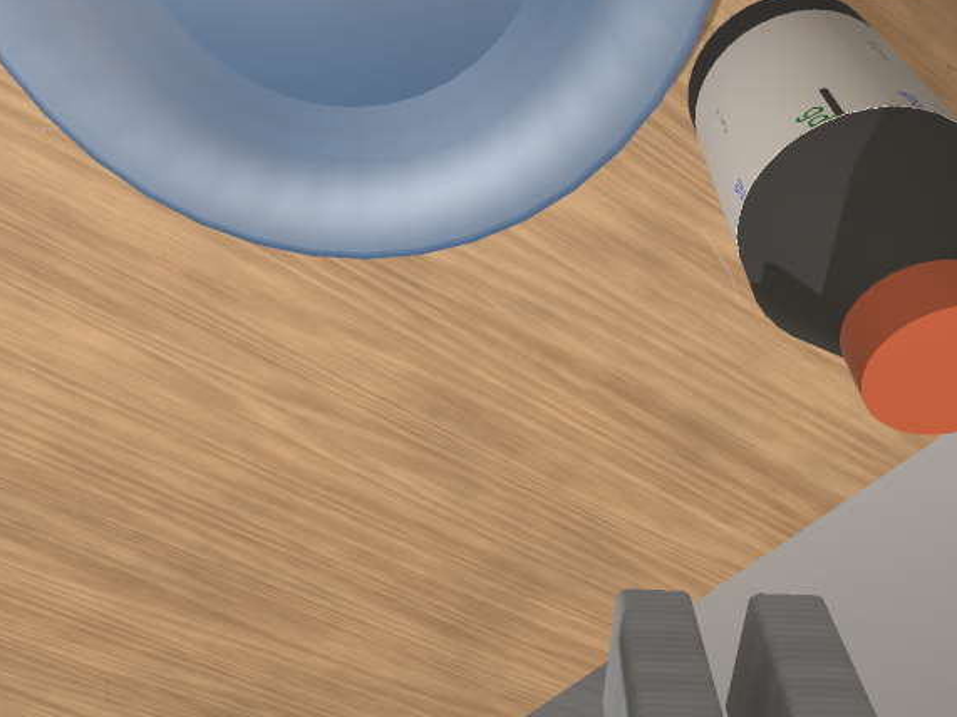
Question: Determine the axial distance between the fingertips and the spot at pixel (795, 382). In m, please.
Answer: 0.185 meters

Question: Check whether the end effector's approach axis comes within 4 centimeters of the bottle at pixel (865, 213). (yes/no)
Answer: no

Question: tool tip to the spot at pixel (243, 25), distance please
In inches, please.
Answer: 8.0 inches

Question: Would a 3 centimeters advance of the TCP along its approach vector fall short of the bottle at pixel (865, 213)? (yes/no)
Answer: yes

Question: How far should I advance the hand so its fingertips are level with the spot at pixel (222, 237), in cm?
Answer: 18.1 centimeters

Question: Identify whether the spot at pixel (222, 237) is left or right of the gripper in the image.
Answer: left

